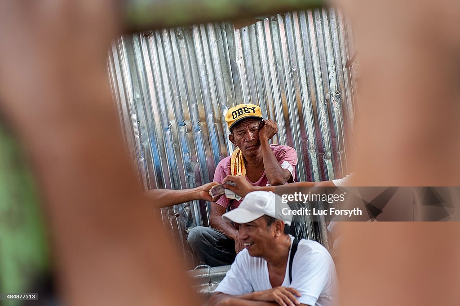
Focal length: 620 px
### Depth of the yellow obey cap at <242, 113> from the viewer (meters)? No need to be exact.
3.0 meters

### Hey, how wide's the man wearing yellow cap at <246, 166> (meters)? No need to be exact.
0.4 meters

